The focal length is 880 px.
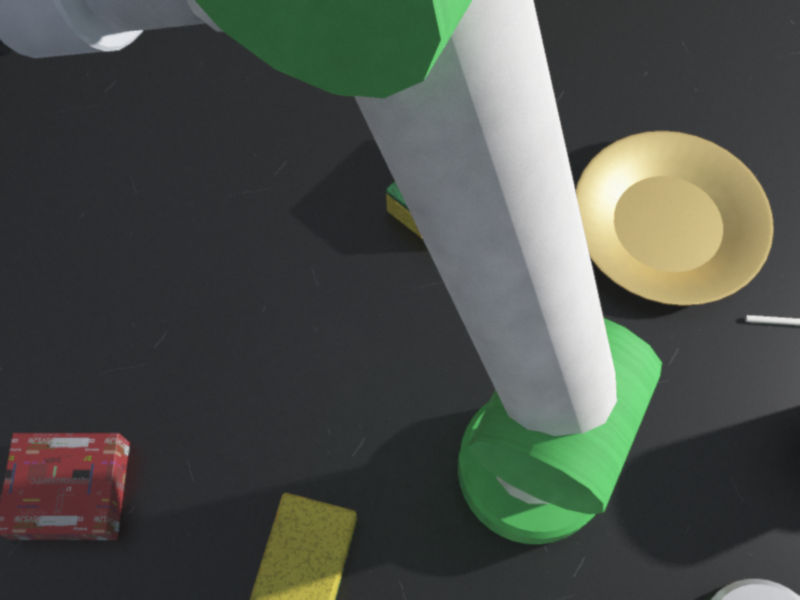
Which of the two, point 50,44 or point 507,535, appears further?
point 507,535

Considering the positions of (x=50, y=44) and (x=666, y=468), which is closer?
(x=50, y=44)

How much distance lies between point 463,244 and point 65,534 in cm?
43.9

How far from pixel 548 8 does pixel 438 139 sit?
627mm

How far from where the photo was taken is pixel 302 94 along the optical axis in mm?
809

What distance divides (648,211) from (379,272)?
9.30 inches

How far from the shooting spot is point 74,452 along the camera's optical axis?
2.124 feet

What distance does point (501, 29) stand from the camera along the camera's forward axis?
9.98 inches

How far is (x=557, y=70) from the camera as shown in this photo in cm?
81.7

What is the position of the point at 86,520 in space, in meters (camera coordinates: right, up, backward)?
(-0.224, -0.157, -0.628)

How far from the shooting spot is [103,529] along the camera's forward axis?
0.625 meters

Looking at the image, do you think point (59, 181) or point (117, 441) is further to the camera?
point (59, 181)

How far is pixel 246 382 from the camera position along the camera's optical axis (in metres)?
0.698

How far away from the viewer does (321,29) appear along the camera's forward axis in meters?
0.229

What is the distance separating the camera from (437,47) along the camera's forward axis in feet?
0.698

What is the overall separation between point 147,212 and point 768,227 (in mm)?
525

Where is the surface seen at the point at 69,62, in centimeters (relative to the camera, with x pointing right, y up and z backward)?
(-31.0, 22.3, -82.5)
